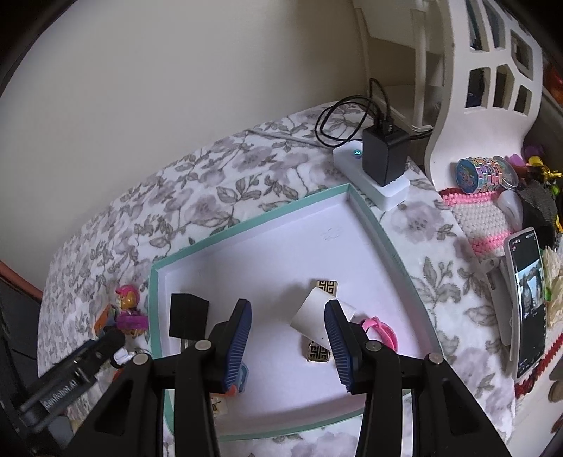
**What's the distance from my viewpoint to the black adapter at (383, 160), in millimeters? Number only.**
197

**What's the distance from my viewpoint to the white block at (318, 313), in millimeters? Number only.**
169

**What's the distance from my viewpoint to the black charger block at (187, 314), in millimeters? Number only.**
201

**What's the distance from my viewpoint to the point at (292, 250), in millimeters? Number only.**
251

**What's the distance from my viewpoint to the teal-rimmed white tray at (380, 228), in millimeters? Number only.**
209

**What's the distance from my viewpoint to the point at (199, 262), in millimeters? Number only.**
276

